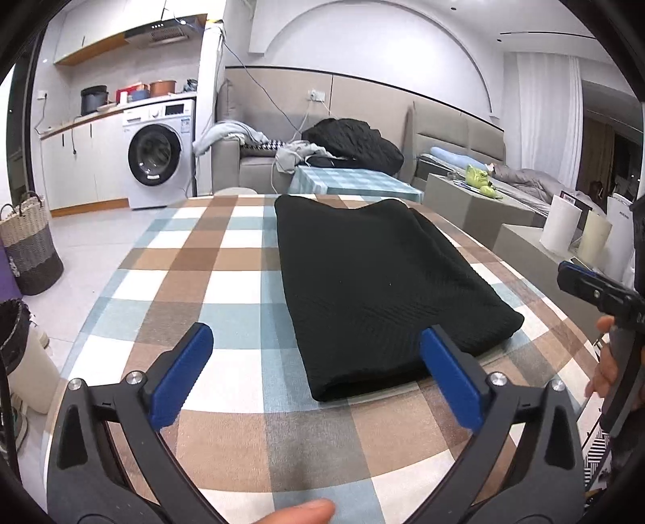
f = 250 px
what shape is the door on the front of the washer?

round

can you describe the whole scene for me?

a folded dark cloth lies on a table with a brown, blue and white checked cover, and gripper jaws with blue pads reach in from the bottom. behind it are a sofa with clothes piled on it, a smaller checked table and a kitchen area with a white front-loading washer. some fingers also show at the bottom and right edges.

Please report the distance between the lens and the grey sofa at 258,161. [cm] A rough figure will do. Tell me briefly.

Somewhere near 180cm.

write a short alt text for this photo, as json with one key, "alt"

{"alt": "folded black cloth on a checked table in a home, with gripper jaws in the foreground"}

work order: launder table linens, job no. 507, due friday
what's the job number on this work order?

job no. 507

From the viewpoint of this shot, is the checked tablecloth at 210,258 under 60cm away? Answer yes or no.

Yes.

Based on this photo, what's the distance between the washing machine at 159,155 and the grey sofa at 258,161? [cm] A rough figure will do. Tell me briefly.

Estimated: 87cm.

